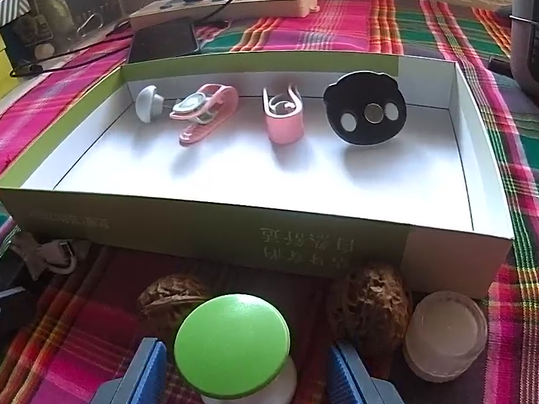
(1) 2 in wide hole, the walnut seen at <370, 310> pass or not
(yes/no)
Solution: Yes
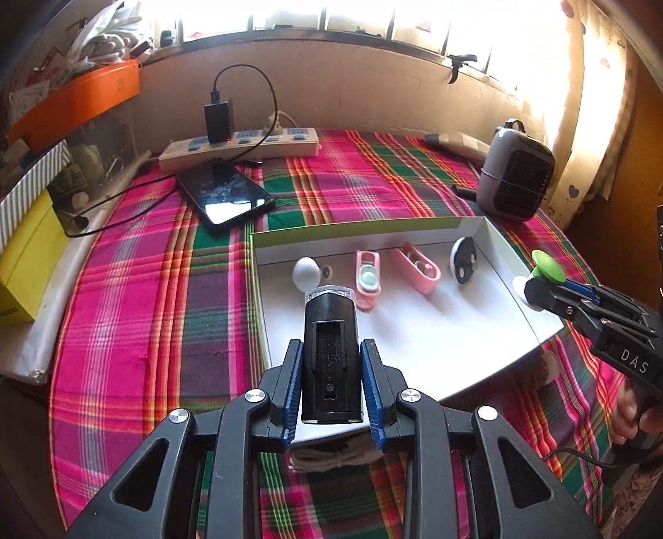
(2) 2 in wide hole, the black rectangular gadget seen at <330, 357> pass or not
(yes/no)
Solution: Yes
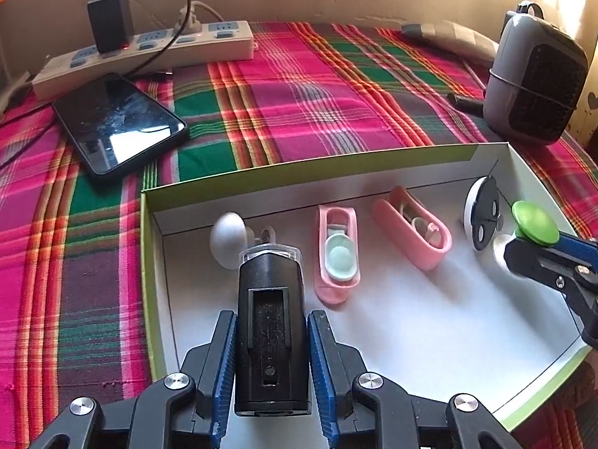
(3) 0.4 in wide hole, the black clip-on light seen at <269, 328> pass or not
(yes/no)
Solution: No
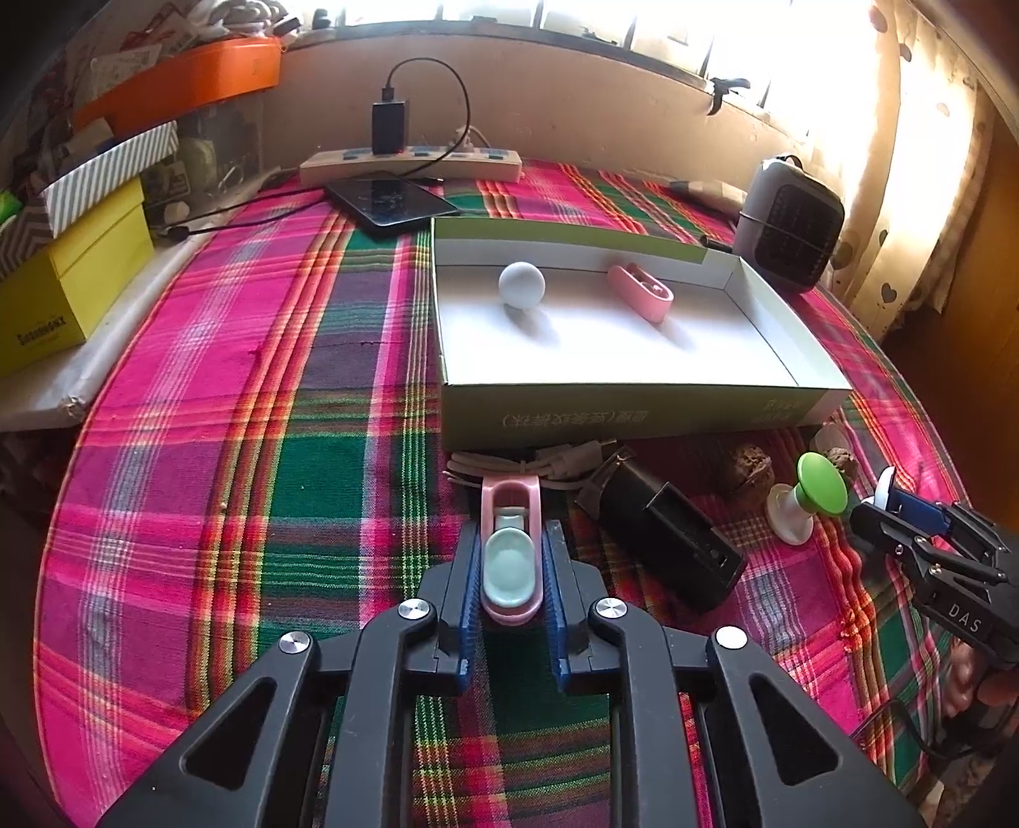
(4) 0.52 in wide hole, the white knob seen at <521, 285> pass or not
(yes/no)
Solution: No
